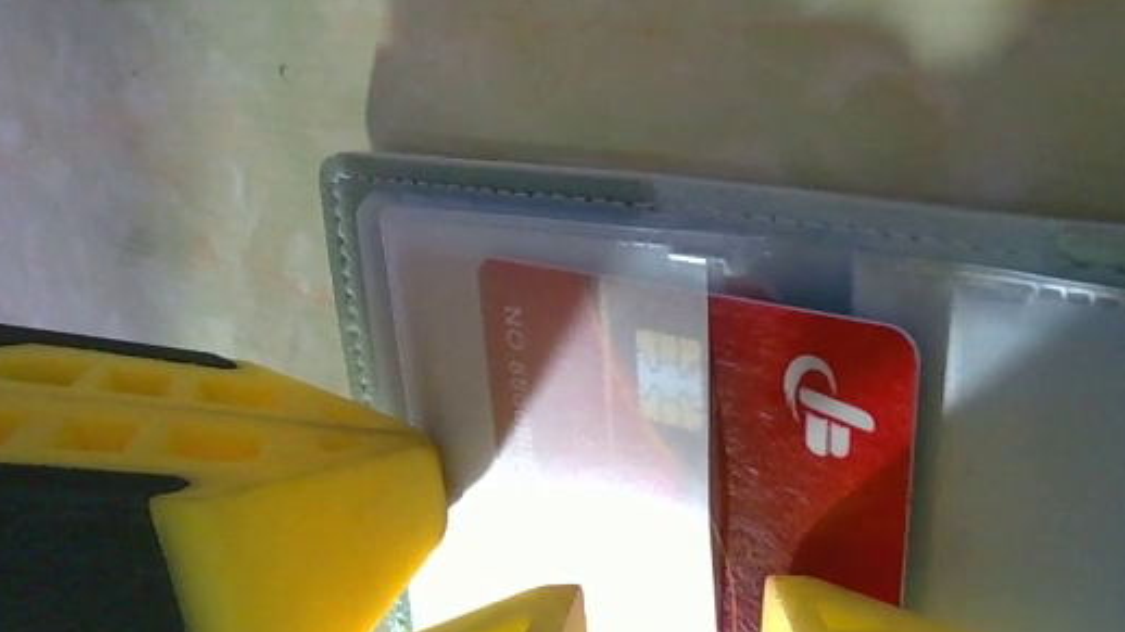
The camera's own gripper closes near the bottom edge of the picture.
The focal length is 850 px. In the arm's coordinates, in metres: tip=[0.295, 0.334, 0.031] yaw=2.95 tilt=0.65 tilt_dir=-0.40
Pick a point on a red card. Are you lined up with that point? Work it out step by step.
Red card: pixel (817, 398)
Going straight down, the gripper lands at: (715, 584)
Error right in the image ≈ 0.012 m
Error up in the image ≈ 0.027 m
Image right, in the arm's axes = (cos(yaw), sin(yaw)) = (cos(2.95), sin(2.95)) = (-0.982, 0.190)
Image up, in the arm's axes = (-sin(yaw), cos(yaw)) = (-0.190, -0.982)
Move = error right * image right + error up * image up = 0.012 * (-0.982, 0.190) + 0.027 * (-0.190, -0.982) = (-0.017, -0.024) m
Target = tip + move = (0.295, 0.334) + (-0.017, -0.024) = (0.278, 0.310) m
Length of the move = sqrt((-0.017)^2 + (-0.024)^2) = 0.029 m
Lined up (within 0.02 m)? 0.029 >= 0.02, so no
